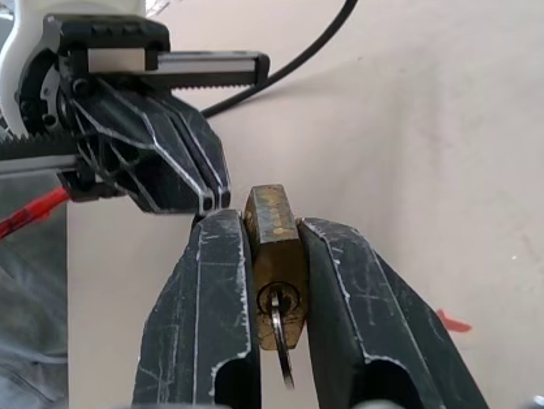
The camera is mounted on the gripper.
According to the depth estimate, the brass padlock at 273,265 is 9.0 centimeters from the camera.
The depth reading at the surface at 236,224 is 9.0 centimeters.
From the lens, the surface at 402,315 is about 6.9 centimeters away.
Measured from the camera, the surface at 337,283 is 7.4 centimeters away.
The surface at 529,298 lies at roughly 17.8 centimeters from the camera.
